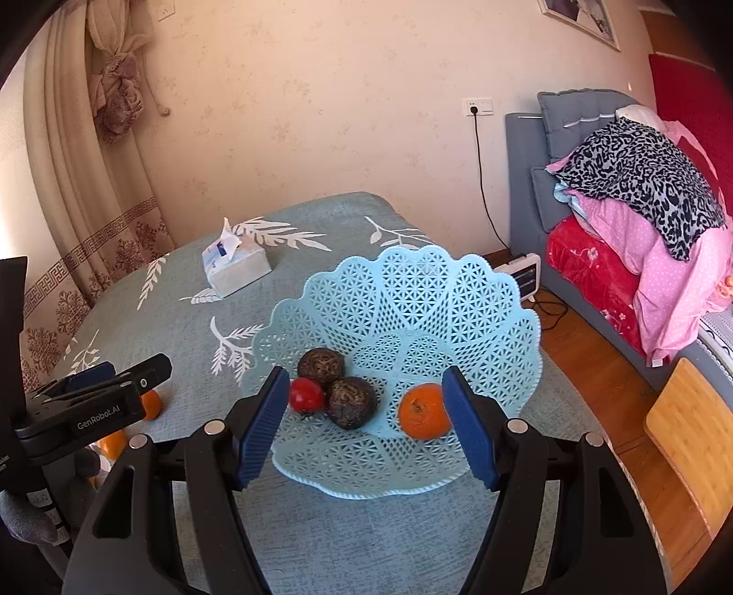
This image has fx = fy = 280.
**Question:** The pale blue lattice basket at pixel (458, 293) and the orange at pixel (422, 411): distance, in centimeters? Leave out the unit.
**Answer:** 12

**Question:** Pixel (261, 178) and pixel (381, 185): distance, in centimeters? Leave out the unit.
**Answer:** 53

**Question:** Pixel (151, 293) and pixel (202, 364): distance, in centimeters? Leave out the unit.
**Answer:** 31

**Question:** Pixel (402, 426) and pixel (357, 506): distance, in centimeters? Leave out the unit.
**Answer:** 6

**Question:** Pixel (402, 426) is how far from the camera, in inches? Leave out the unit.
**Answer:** 7

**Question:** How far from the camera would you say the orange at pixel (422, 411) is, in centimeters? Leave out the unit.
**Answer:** 16

